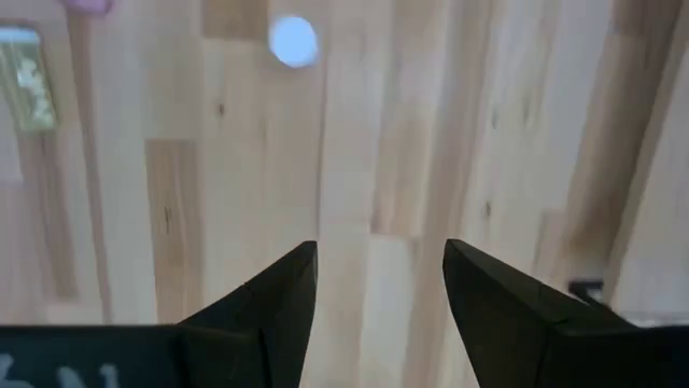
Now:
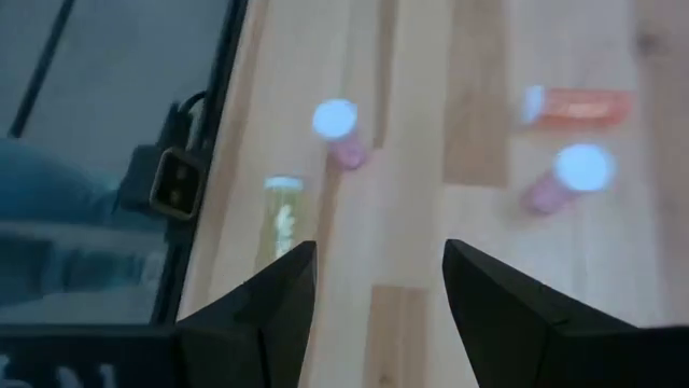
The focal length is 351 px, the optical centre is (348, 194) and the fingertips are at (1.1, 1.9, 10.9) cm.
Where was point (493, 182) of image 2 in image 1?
[251, 37]
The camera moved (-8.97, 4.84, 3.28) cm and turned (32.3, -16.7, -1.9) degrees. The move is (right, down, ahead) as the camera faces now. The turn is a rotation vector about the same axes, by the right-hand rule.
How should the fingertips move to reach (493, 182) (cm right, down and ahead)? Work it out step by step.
In image 1: (251, 37)
Lens distortion: small
Corrected for the turn = (251, 37) rotated by (-32.3, 16.7, 1.9) degrees = (363, 246)
Disparity in x = 363 - 493 = -130 px
Pixels from centre = 363 - 348 = 15 px
Depth = (focal length * move right - pixels from centre * move ahead) / disparity = (351 * (-8.97) - 15 * 3.28) / (-130) = (-3148.47 - 49.2) / (-130) = -3197.67 / (-130) = 24.6 cm
Right of the camera = (x - centre x) * depth / focal length = (493 - 348) * 24.6 / 351 = 10.2 cm
Down from the camera = (y - centre y) * depth / focal length = (182 - 194) * 24.6 / 351 = -0.8 cm
Offset = (right, down, depth) - fingertips = (10.2, -0.8, 24.6) - (1.1, 1.9, 10.9) = (9.1, -2.7, 13.7) cm
Would the fingertips close on that exact spot? no
